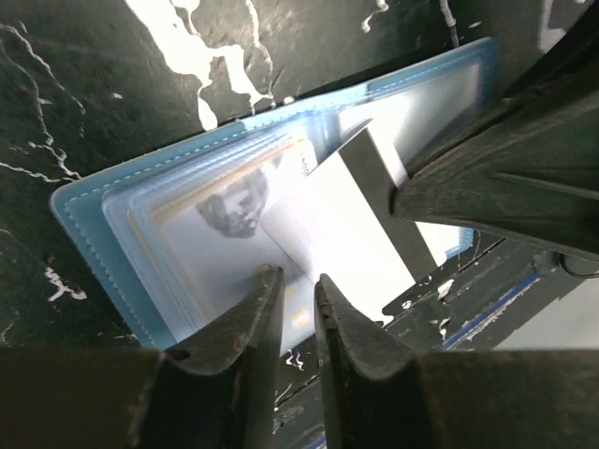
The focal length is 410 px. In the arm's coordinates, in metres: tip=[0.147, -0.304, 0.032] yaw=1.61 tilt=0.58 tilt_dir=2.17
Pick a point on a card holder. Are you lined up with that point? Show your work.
Card holder: pixel (158, 217)
Going straight down, the gripper lands at: (287, 267)
Offset right in the image ≈ -0.041 m
Offset up in the image ≈ 0.031 m
Image right, in the arm's axes = (cos(yaw), sin(yaw)) = (cos(1.61), sin(1.61)) = (-0.039, 0.999)
Image up, in the arm's axes = (-sin(yaw), cos(yaw)) = (-0.999, -0.039)
Move = offset right * image right + offset up * image up = -0.041 * (-0.039, 0.999) + 0.031 * (-0.999, -0.039) = (-0.029, -0.042) m
Target = tip + move = (0.147, -0.304) + (-0.029, -0.042) = (0.118, -0.346) m
Distance to move = sqrt((-0.029)^2 + (-0.042)^2) = 0.051 m
Lined up (within 0.02 m)? 0.051 >= 0.02, so no
